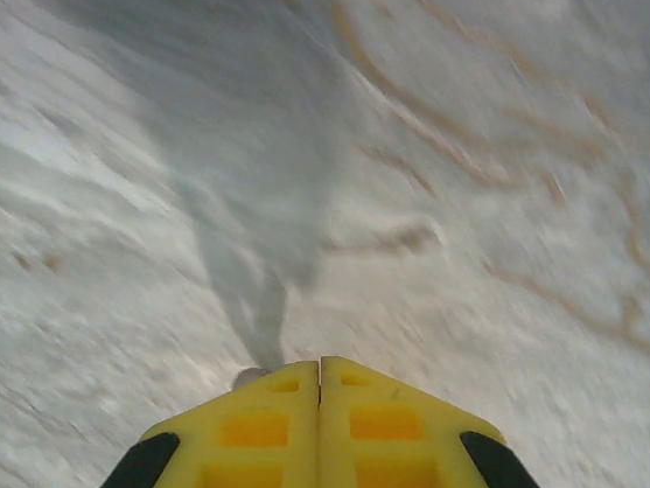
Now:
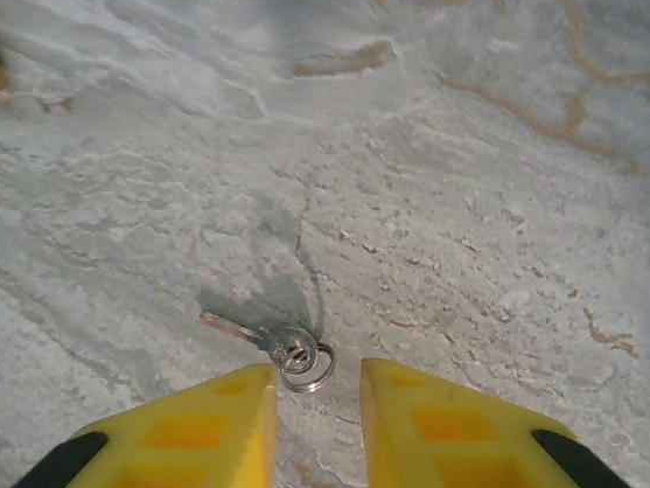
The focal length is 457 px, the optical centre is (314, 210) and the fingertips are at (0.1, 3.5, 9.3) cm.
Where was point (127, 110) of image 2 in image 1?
[124, 274]
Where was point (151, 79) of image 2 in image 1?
[151, 242]
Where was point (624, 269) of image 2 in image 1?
out of view
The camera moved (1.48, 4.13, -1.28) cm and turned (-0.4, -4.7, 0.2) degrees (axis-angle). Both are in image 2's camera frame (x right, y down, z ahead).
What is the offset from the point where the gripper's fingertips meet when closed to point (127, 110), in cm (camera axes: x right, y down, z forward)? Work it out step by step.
Match in image 1: (124, 274)
Lens distortion: small
Corrected for the turn = (124, 274) rotated by (0.4, 4.7, -0.2) degrees = (167, 269)
Disparity in y = 269 − 110 = 159 px
Pixels from centre = 269 − 210 = 59 px
Depth = (focal length × move down − pixels from centre × move ahead) / disparity = (457 × 4.13 − 59 × (-1.28)) / 159 = (1887.41 − (-75.52)) / 159 = 1962.93 / 159 = 12.3 cm
Right of the camera = (x − centre x) × depth / focal length = (127 − 314) × 12.3 / 457 = -5.0 cm
Down from the camera = (y − centre y) × depth / focal length = (110 − 210) × 12.3 / 457 = -2.7 cm
Offset = (right, down, depth) − fingertips = (-5.0, -2.7, 12.3) − (0.1, 3.5, 9.3) = (-5.1, -6.2, 3.0) cm
Between the fingers? no
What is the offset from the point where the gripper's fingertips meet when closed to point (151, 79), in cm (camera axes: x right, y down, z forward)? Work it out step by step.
Match in image 1: (151, 242)
Lens distortion: small
Corrected for the turn = (151, 242) rotated by (0.4, 4.7, -0.2) degrees = (192, 239)
Disparity in y = 239 − 79 = 160 px
Pixels from centre = 239 − 210 = 29 px
Depth = (focal length × move down − pixels from centre × move ahead) / disparity = (457 × 4.13 − 29 × (-1.28)) / 160 = (1887.41 − (-37.12)) / 160 = 1924.53 / 160 = 12.0 cm
Right of the camera = (x − centre x) × depth / focal length = (151 − 314) × 12.0 / 457 = -4.3 cm
Down from the camera = (y − centre y) × depth / focal length = (79 − 210) × 12.0 / 457 = -3.4 cm
Offset = (right, down, depth) − fingertips = (-4.3, -3.4, 12.0) − (0.1, 3.5, 9.3) = (-4.4, -6.9, 2.7) cm
Between the fingers? no
